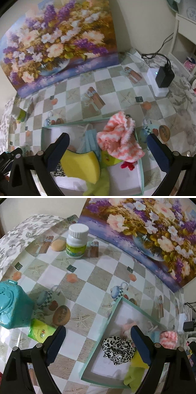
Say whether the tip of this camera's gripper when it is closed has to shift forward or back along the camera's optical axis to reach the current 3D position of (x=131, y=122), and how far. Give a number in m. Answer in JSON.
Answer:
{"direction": "forward", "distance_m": 0.063}

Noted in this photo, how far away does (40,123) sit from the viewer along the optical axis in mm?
317

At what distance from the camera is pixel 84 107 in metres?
0.30

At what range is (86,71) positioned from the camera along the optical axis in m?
0.40

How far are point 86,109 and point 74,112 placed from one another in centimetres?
4.4

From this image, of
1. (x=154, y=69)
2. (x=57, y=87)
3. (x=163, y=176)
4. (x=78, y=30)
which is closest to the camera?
(x=163, y=176)

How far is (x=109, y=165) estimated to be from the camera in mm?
177

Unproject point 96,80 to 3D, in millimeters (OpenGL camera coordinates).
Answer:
(-4, 67, -354)

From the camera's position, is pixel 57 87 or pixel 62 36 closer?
pixel 62 36

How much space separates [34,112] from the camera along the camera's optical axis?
0.35 meters

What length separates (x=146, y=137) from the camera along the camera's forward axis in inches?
8.36

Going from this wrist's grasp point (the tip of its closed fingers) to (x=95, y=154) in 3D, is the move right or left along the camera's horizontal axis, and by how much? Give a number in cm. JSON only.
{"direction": "left", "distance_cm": 2.1}

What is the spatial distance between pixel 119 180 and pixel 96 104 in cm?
24.2

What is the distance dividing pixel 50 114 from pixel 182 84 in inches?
22.15

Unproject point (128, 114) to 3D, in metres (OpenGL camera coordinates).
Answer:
(0.091, -0.047, -0.260)

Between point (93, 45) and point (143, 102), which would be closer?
point (143, 102)

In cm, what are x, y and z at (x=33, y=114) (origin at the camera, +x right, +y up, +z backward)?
(-30.1, -6.6, -35.1)

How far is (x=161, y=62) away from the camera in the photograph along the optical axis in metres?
0.35

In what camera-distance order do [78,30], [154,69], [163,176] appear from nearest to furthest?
[163,176] → [78,30] → [154,69]

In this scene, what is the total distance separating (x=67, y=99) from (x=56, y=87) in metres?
0.11

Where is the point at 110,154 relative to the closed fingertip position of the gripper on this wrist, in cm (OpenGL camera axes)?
(1.0, -6.8, -3.9)

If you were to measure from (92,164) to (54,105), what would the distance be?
0.27 metres

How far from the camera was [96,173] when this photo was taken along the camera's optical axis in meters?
0.14

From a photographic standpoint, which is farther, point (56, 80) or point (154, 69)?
point (56, 80)

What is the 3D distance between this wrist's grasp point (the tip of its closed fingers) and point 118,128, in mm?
68

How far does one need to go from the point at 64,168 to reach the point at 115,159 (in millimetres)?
129

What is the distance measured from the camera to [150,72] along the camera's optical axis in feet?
0.97
